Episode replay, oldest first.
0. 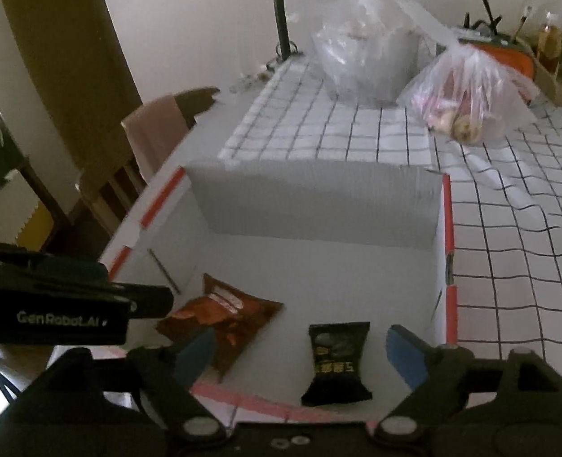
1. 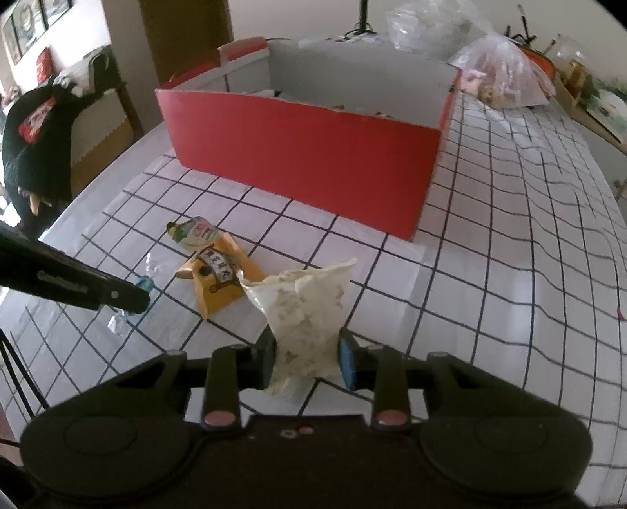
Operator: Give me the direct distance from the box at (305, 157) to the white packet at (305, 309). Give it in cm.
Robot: Approx. 13.4 centimetres
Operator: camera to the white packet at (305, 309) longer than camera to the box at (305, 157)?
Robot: No
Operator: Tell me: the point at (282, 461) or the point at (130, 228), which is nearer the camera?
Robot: The point at (282, 461)
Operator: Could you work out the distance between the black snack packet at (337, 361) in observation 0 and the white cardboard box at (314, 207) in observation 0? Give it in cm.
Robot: Approx. 16.7 centimetres
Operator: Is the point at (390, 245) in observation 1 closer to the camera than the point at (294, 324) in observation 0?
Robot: Yes
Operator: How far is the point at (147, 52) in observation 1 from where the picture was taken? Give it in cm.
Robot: Approx. 145.7 centimetres
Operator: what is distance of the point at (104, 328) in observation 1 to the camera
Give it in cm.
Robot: Approx. 20.1 centimetres
